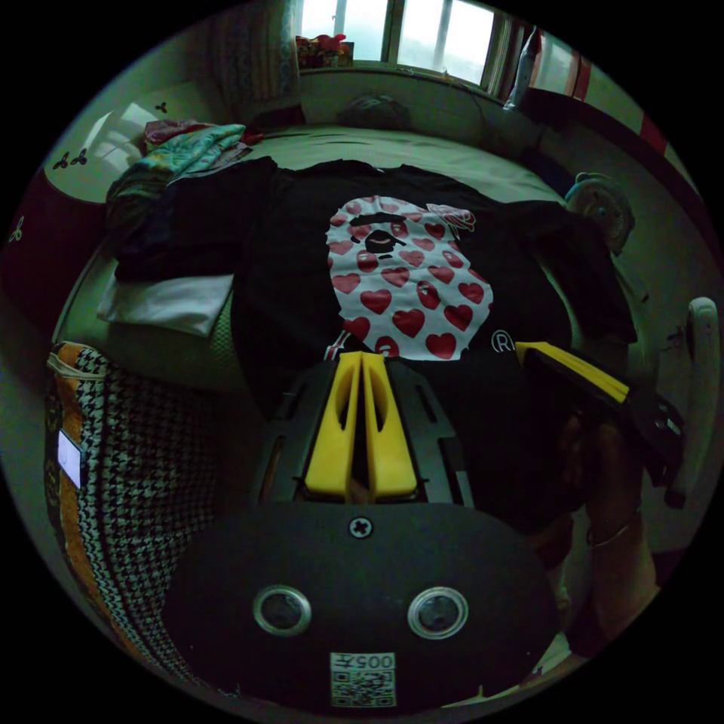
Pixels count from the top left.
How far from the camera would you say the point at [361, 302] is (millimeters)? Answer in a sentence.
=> From where the picture was taken, the point at [361, 302] is about 246 millimeters away.
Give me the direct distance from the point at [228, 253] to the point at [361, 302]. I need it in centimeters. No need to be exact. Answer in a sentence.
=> The direct distance between the point at [228, 253] and the point at [361, 302] works out to 21 centimeters.
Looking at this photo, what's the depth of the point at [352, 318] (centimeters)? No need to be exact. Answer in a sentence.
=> From the lens, the point at [352, 318] is about 24 centimeters away.
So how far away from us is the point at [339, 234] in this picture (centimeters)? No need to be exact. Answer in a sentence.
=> Measured from the camera, the point at [339, 234] is 28 centimeters away.
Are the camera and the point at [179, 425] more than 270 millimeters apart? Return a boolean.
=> True
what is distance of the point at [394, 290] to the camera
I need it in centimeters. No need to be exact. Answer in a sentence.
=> Measured from the camera, the point at [394, 290] is 25 centimeters away.
